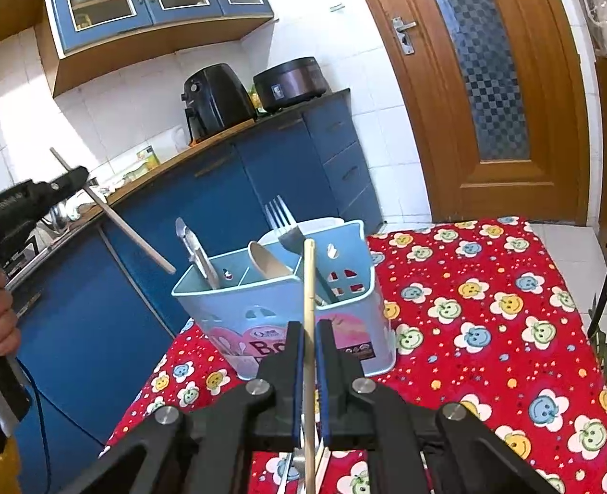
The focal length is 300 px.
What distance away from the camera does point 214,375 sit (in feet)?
1.16

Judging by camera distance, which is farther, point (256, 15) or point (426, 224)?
point (426, 224)

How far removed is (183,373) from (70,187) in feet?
0.98

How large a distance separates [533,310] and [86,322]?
81.4cm

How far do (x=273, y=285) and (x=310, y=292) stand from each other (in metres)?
0.10

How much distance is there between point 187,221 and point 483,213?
4.330ft

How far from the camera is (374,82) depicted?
4.029ft

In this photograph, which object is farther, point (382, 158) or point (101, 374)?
point (382, 158)

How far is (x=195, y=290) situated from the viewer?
306 mm

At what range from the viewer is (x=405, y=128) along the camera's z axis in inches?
50.87

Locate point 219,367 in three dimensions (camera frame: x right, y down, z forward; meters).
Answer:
(-0.114, 0.162, 0.362)

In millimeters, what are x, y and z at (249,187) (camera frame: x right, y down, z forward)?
(-170, -188, 915)

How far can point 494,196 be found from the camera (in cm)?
118.5

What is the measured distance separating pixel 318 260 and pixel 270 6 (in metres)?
1.59

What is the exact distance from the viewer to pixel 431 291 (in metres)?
0.34

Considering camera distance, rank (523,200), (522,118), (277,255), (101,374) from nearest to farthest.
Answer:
1. (277,255)
2. (101,374)
3. (522,118)
4. (523,200)

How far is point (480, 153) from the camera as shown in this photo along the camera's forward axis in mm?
1127

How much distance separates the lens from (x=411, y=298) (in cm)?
34.2

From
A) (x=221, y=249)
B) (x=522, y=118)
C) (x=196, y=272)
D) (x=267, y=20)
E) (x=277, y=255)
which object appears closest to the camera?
(x=277, y=255)

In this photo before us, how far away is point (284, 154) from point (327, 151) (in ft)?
0.93

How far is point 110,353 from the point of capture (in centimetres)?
57.3

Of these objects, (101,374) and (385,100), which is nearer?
(101,374)

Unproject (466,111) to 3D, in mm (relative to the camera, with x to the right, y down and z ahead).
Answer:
(712, -602, 1054)
